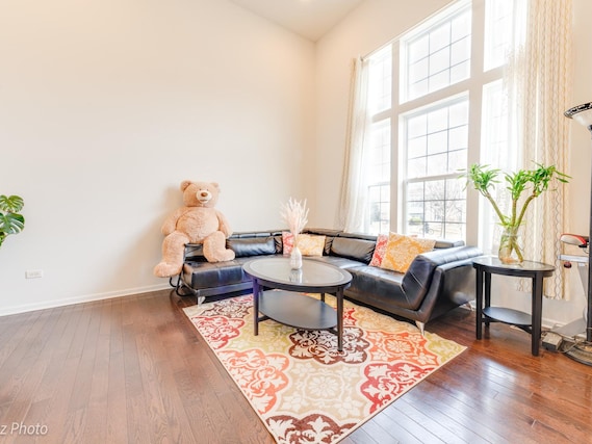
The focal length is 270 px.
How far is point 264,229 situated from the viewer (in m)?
4.59

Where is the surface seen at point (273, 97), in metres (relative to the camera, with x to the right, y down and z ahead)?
(-0.38, -2.13, 4.58)

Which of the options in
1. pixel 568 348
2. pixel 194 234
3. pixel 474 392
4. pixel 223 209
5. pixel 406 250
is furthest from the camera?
pixel 223 209

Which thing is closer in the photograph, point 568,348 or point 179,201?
point 568,348

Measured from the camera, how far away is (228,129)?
164 inches

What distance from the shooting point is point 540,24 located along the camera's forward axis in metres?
2.22

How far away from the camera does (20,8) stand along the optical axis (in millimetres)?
2972

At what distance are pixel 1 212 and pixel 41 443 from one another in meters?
2.60

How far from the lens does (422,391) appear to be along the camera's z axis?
63.3 inches

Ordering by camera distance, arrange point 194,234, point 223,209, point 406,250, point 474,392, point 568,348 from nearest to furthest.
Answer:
point 474,392
point 568,348
point 406,250
point 194,234
point 223,209

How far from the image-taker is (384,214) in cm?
401

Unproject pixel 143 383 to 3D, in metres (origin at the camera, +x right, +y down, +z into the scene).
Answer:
(-0.97, 1.03, 1.76)

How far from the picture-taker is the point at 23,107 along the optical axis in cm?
300

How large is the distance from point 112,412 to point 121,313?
167 centimetres

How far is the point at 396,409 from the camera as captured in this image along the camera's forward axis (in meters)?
1.47

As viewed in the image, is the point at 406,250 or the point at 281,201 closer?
the point at 406,250

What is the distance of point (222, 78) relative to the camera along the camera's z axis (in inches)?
162

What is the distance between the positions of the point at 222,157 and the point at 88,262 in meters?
2.16

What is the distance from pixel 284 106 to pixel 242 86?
0.78 metres

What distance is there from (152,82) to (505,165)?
4297mm

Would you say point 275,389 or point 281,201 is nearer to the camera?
point 275,389

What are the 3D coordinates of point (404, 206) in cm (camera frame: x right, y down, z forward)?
(152, -22, 366)

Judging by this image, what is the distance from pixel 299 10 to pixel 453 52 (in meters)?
2.52
